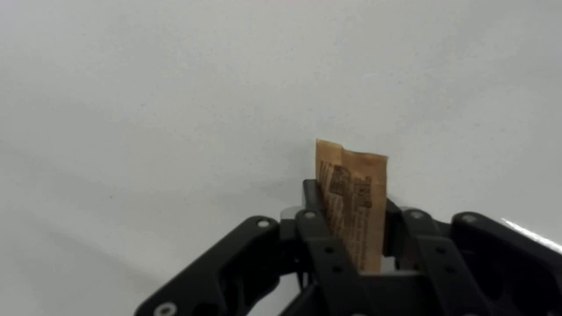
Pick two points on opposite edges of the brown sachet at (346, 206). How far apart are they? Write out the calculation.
True span ≈ 2.6 cm
Edge pixels: (324, 206), (385, 207)
Apparent span = sqrt((385 - 324)^2 + (207 - 206)^2) = 61 px
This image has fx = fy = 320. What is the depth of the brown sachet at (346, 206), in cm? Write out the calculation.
Distance = focal length * true span / apparent span = 320 * 2.6 / 61 = 13.6 cm
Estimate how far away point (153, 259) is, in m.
0.199
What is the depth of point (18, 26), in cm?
18.6
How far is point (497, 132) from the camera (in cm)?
15.2
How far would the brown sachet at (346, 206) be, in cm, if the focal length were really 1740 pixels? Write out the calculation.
Distance = focal length * true span / apparent span = 1740 * 2.6 / 61 = 74.2 cm
